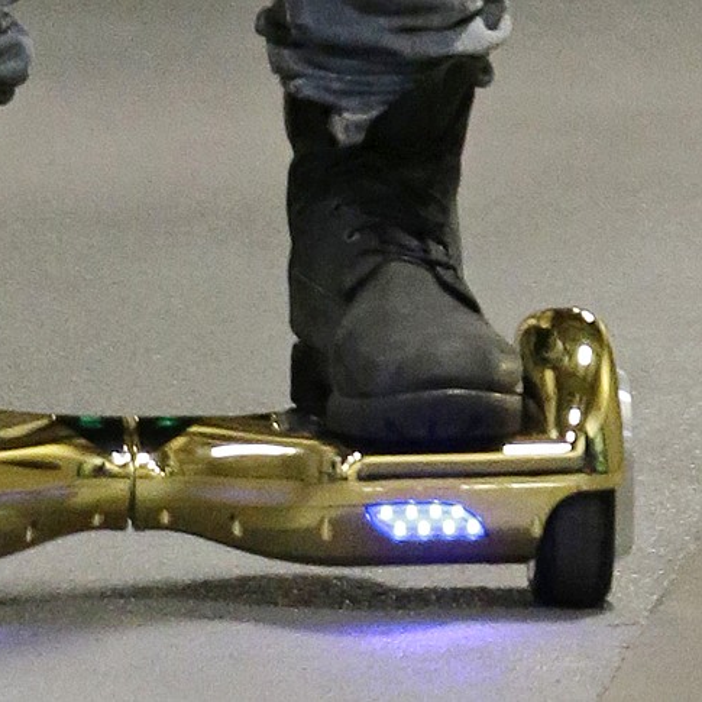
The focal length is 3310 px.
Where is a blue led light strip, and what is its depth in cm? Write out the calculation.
Pixel: (424, 521)
Edges: (365, 514), (484, 526)
Span in the image = √((484 - 365)² + (526 - 514)²) = 120 px
True span ≈ 6.9 cm
Distance = focal length · true span / span in the image = 3310 · 6.9 / 120 = 190.3 cm
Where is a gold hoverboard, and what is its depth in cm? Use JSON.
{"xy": [135, 482], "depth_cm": 197.2}
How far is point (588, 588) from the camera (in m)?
1.954
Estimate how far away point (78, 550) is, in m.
2.136
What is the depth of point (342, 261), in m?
2.059
